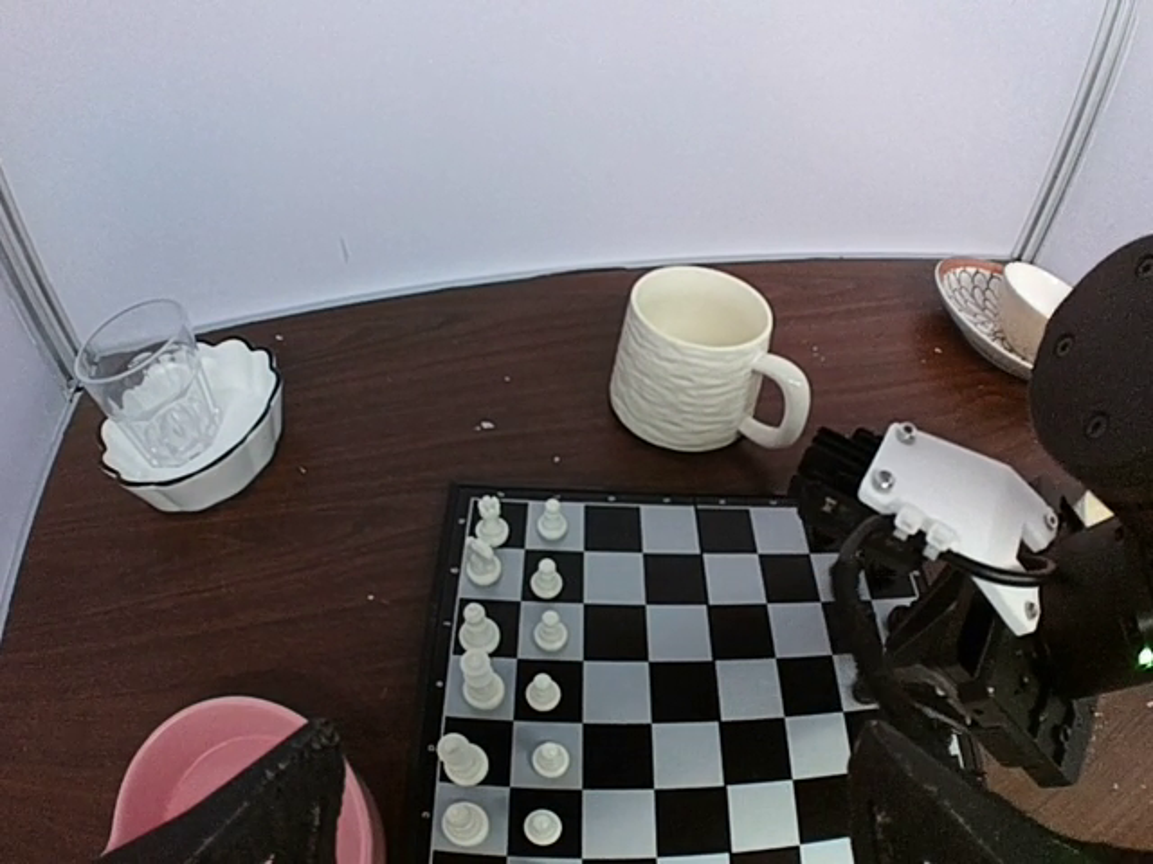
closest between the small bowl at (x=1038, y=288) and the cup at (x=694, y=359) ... cup
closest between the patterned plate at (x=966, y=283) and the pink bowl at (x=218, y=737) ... pink bowl
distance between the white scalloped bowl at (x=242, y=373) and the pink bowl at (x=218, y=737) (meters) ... 0.255
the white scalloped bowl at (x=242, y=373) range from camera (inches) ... 15.1
